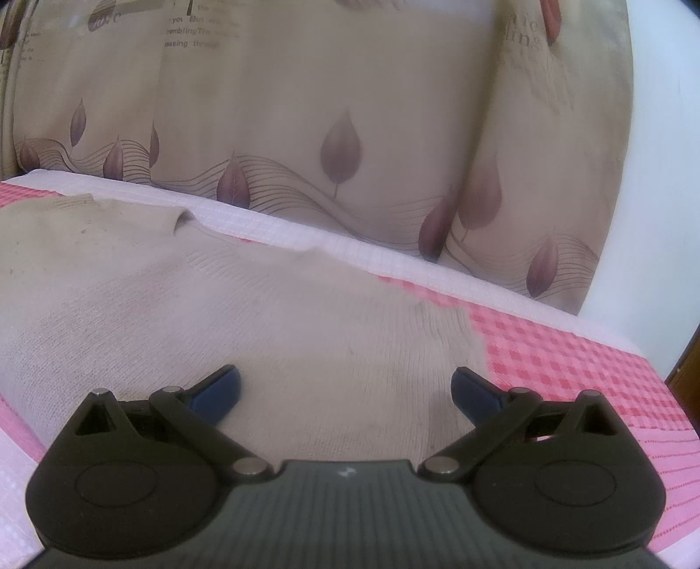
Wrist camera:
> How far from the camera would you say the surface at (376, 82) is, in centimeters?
Roughly 33.3 cm from the viewpoint.
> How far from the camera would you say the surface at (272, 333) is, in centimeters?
Roughly 18.1 cm from the viewpoint.
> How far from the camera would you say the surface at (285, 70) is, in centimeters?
Roughly 33.5 cm from the viewpoint.
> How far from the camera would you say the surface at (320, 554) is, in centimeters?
Roughly 3.6 cm from the viewpoint.
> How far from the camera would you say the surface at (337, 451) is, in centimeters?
Roughly 12.5 cm from the viewpoint.
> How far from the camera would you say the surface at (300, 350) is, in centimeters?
Roughly 17.4 cm from the viewpoint.
